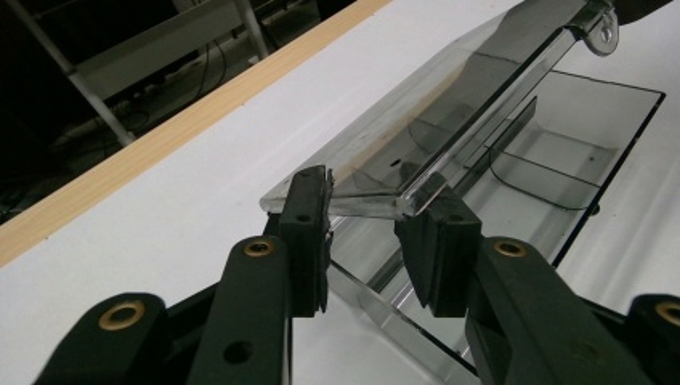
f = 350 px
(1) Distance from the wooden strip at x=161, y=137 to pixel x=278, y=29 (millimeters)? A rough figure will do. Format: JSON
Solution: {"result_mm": 1940}
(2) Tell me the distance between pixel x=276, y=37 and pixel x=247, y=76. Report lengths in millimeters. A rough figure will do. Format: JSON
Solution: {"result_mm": 1757}
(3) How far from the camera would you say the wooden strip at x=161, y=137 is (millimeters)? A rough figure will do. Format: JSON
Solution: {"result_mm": 380}
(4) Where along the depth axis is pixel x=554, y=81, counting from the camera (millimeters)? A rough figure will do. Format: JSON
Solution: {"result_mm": 217}
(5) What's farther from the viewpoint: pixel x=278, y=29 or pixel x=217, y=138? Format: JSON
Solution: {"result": "pixel x=278, y=29"}
